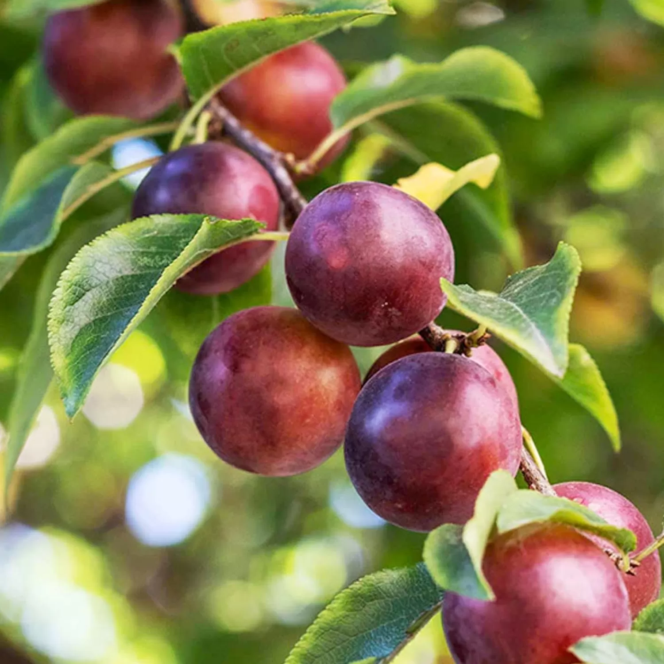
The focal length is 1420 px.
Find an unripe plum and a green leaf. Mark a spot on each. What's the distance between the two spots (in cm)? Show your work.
Unripe plum: pixel (273, 391), depth ≈ 32.3 cm
Green leaf: pixel (38, 342), depth ≈ 39.8 cm
Offset in the image plane ≈ 7.0 cm
Depth offset = 39.8 − 32.3 = 7.5 cm
Distance = √(offset in the image plane² + depth offset²) = √(7.0² + 7.5²) = 10.3 cm
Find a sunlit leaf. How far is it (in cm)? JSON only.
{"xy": [124, 288], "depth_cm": 30.8}
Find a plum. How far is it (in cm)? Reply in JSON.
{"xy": [430, 439], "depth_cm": 28.3}
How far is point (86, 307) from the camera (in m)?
0.304
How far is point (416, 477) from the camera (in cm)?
28.2
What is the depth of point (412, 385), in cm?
28.7
